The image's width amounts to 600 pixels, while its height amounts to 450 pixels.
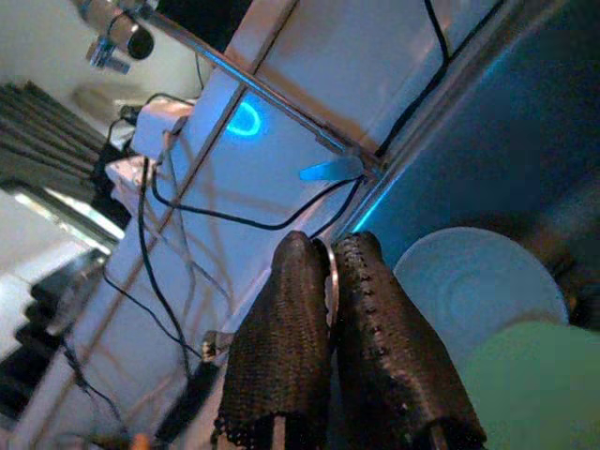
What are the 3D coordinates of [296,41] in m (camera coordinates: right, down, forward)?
(-0.004, -0.217, 0.449)

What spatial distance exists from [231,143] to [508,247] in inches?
13.76

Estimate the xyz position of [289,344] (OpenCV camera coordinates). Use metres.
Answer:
(-0.002, 0.020, 0.061)

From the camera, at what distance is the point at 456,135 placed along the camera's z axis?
386 millimetres

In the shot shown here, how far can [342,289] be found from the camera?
0.079m

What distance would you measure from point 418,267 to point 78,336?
55.6cm

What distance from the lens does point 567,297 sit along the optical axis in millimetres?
334

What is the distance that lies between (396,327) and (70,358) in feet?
2.331

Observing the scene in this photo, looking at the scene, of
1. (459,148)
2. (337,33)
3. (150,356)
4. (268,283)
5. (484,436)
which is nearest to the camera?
(484,436)

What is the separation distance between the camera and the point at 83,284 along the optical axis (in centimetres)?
54.4

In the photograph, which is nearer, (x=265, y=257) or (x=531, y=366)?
(x=531, y=366)

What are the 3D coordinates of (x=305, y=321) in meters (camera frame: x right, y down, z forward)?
(0.001, 0.018, 0.065)

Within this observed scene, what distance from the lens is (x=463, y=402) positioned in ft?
0.190

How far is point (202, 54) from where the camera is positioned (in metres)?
0.404

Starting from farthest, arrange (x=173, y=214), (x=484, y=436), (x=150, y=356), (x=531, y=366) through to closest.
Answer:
(x=150, y=356)
(x=173, y=214)
(x=531, y=366)
(x=484, y=436)

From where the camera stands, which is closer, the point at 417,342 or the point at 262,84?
the point at 417,342

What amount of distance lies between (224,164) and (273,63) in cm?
14.7

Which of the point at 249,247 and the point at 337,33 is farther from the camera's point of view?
the point at 249,247

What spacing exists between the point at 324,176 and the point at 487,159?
0.173m

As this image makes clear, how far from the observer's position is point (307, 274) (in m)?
0.077

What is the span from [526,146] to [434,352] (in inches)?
15.17

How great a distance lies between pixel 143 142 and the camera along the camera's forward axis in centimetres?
46.9

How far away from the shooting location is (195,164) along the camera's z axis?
0.502 m
